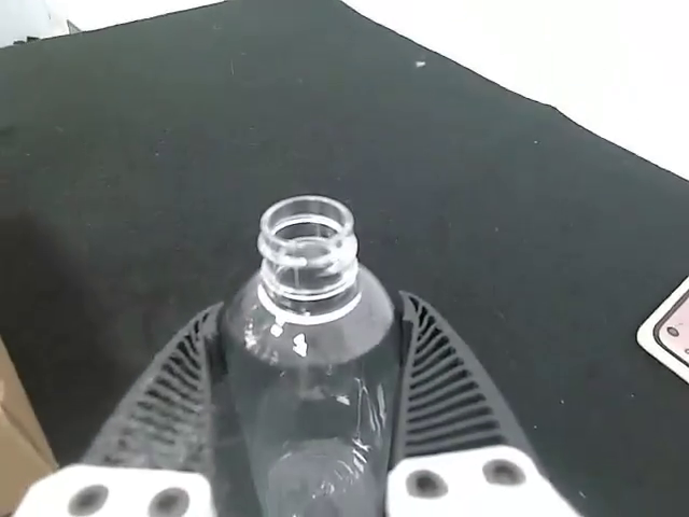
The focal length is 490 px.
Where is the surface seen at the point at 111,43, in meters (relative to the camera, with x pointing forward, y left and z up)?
(0.347, 0.160, 0.149)

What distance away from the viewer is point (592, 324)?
0.723 feet

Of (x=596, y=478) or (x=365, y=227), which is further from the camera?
(x=365, y=227)

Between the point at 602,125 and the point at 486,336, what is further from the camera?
the point at 602,125

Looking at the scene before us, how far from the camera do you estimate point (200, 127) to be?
0.288 metres

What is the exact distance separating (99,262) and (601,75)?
0.347 metres

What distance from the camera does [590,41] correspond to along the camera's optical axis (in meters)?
0.348

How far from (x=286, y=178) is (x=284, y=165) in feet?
0.035

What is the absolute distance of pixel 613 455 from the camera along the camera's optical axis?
7.23 inches

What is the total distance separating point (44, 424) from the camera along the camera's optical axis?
0.564 ft

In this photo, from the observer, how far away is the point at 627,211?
0.273 m

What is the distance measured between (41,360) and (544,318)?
8.20 inches

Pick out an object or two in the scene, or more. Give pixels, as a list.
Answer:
- uncapped bottle (307, 323)

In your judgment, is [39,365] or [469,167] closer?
[39,365]

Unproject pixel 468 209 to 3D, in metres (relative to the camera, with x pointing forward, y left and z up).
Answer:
(0.262, -0.070, 0.024)

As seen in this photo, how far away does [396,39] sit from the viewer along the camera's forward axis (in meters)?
0.384

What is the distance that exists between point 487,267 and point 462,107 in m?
0.137

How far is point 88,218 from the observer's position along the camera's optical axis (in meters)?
0.235
